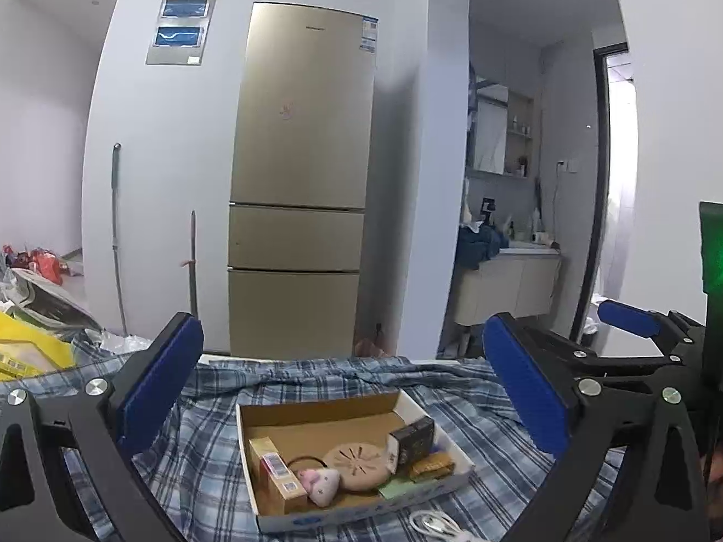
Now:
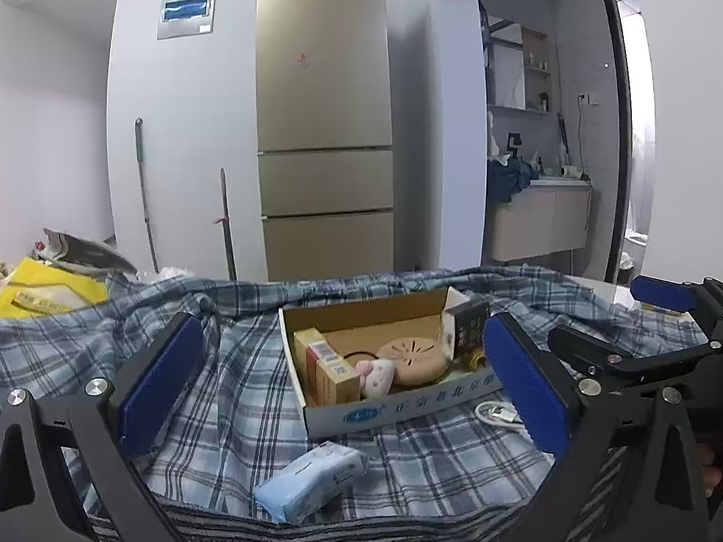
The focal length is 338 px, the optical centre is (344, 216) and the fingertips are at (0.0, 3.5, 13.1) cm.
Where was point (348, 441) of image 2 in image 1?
[294, 538]
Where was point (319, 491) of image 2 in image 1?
out of view
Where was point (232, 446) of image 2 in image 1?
[194, 536]
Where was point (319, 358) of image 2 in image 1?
[271, 471]
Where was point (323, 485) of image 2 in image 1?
out of view
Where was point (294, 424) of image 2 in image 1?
[247, 516]
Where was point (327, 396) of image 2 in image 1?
[277, 502]
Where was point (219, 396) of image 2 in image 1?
[180, 486]
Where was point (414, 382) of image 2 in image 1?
[357, 488]
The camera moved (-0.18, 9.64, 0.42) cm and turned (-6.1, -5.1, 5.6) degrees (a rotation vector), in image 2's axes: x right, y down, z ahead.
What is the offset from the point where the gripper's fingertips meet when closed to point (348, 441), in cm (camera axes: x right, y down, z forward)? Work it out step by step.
Same point in image 1: (294, 538)
Lens distortion: too large to triangulate
Depth by eye ≈ 23.4 cm
Right of the camera ≈ 0.4 cm
Down from the camera ≈ 18.6 cm
From the fingertips = (right, down, depth) - fingertips = (0.4, 18.6, 23.4) - (0.0, 3.5, 13.1) = (0.4, 15.1, 10.3) cm
Between the fingers? no
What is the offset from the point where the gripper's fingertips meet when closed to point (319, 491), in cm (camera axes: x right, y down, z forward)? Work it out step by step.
Same point in image 1: out of view, so can't triangulate
Depth by eye ≈ 16.3 cm
Right of the camera ≈ -1.6 cm
Down from the camera ≈ 17.6 cm
From the fingertips = (right, down, depth) - fingertips = (-1.6, 17.6, 16.3) - (0.0, 3.5, 13.1) = (-1.6, 14.1, 3.2) cm
Between the fingers? no
